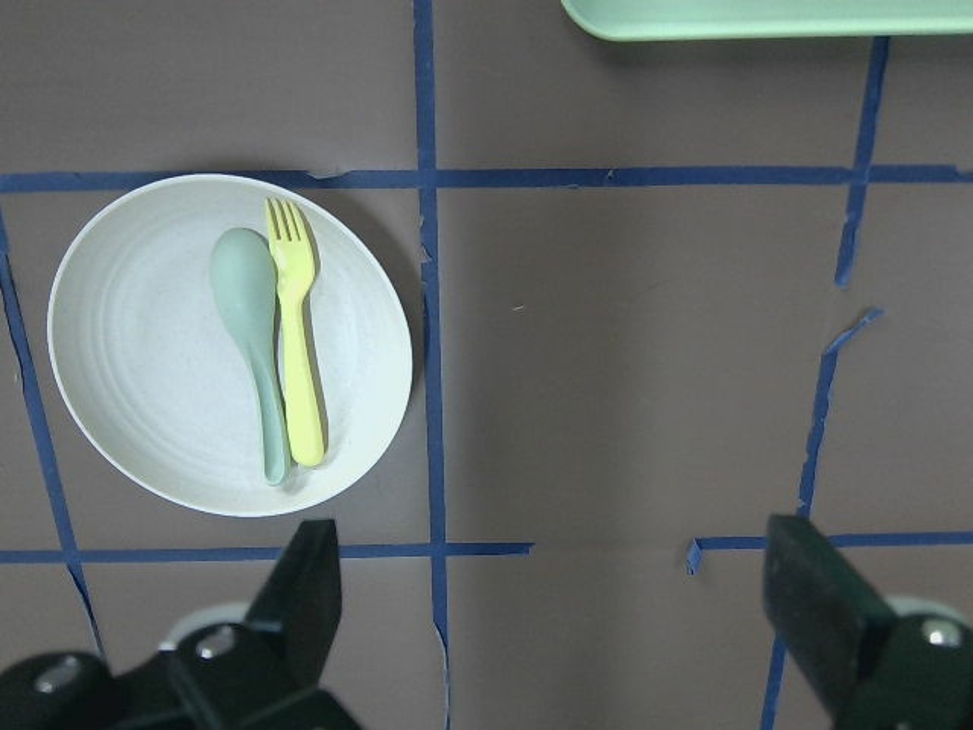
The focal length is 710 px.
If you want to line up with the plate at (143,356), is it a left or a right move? I'd say left.
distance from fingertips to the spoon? My estimate: 29.7 cm.
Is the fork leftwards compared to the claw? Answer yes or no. Yes
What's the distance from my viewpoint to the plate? Depth: 42.0 cm.
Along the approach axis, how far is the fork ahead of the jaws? About 25.2 cm.
